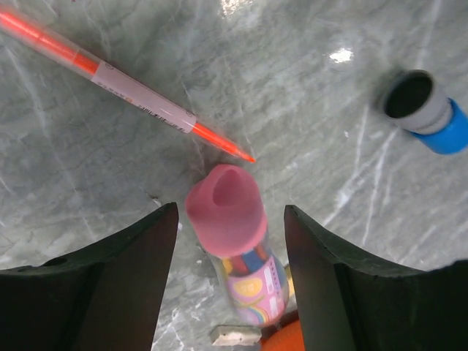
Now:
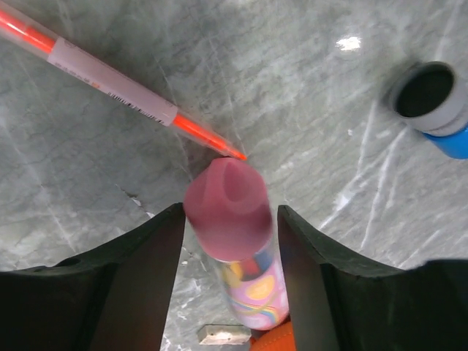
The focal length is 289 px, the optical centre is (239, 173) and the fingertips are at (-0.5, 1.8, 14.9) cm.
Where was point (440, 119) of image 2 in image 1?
[424, 119]
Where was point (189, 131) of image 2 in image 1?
[205, 137]
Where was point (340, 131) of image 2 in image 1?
[337, 134]
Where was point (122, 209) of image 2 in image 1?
[144, 210]
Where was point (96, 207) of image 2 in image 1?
[122, 209]
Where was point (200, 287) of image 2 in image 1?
[213, 286]
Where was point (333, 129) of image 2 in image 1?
[331, 131]
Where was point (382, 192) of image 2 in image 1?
[379, 189]
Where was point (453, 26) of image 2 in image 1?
[430, 39]
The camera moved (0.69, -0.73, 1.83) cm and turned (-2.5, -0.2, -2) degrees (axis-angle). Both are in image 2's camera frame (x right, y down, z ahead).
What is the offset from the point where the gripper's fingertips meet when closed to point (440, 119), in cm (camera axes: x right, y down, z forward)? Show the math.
Match in image 1: (424, 119)
Lens distortion: small
Without the rotation = (424, 119) rotated by (2.5, 0.2, 2) degrees = (429, 112)
Disparity in x = 429 - 440 = -11 px
Pixels from centre = 429 - 239 = 190 px
Depth = (focal length * move right - pixels from centre * move ahead) / disparity = (289 * 0.69 - 190 * 1.83) / (-11) = (199.41 - 347.7) / (-11) = -148.29 / (-11) = 13.5 cm
Right of the camera = (x - centre x) * depth / focal length = (440 - 239) * 13.5 / 289 = 9.4 cm
Down from the camera = (y - centre y) * depth / focal length = (119 - 173) * 13.5 / 289 = -2.5 cm
Offset = (right, down, depth) - fingertips = (9.4, -2.5, 13.5) - (-0.5, 1.8, 14.9) = (9.9, -4.3, -1.4) cm
Between the fingers? no
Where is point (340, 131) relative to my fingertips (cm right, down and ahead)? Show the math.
Match in image 1: (337, 134)
Lens distortion: small
Without the rotation = (337, 134) rotated by (2.5, 0.2, 2) degrees = (340, 125)
Disparity in y = 125 - 131 = -6 px, too small to triangulate
Depth ≈ 16.0 cm
Right of the camera = (x - centre x) * depth / focal length = (340 - 239) * 16.0 / 289 = 5.6 cm
Down from the camera = (y - centre y) * depth / focal length = (131 - 173) * 16.0 / 289 = -2.3 cm
Offset = (right, down, depth) - fingertips = (5.6, -2.3, 16.0) - (-0.5, 1.8, 14.9) = (6.1, -4.1, 1.1) cm
Between the fingers? no
